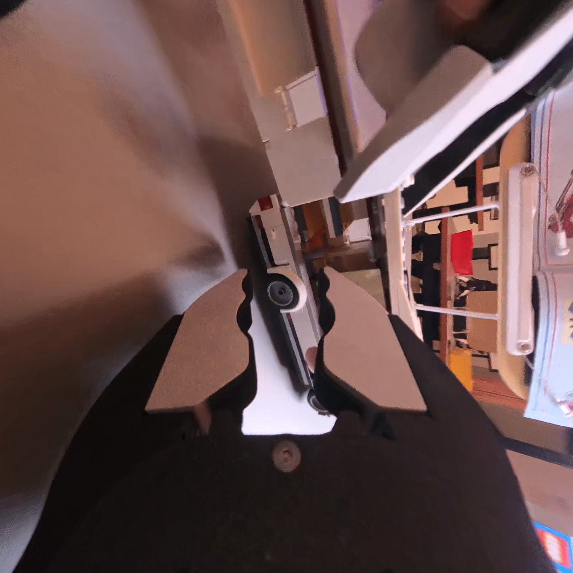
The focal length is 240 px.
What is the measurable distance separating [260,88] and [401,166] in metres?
0.07

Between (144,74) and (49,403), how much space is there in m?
0.15

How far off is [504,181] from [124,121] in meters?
0.36

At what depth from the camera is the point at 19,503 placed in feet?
0.27

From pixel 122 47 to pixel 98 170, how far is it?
0.06 metres

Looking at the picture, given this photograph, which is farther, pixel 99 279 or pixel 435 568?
pixel 99 279

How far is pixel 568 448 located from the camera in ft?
6.66

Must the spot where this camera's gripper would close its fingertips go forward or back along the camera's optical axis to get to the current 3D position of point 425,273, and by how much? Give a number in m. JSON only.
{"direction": "forward", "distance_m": 1.393}

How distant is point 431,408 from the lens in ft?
0.20

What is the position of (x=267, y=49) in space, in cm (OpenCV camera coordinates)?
(-0.8, -9.5, 9.7)

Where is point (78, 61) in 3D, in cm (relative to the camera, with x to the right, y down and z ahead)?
(-8.2, -8.8, 9.4)

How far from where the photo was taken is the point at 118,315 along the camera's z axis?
0.10m

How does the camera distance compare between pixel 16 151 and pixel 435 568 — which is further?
pixel 16 151

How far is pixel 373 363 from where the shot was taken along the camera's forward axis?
0.07 meters

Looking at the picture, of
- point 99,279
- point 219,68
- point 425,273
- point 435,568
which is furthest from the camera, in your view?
point 425,273

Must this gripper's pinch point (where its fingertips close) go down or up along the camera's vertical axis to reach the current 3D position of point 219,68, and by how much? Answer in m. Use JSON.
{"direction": "up", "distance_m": 0.123}

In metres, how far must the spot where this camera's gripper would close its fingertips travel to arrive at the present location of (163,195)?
0.07

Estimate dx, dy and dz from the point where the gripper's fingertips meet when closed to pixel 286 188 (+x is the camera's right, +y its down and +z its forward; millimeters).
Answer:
(1, -41, -23)

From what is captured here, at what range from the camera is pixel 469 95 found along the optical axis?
0.07 metres

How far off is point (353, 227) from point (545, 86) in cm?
10.3

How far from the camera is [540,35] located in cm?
6.5

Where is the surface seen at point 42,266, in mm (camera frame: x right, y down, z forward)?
(-88, -7, 86)

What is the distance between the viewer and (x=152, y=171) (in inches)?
4.55

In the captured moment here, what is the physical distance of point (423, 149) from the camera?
0.08m

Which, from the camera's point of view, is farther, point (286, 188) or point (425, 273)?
point (425, 273)

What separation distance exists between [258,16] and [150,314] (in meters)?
0.13

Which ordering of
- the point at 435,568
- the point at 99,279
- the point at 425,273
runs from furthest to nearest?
the point at 425,273, the point at 99,279, the point at 435,568
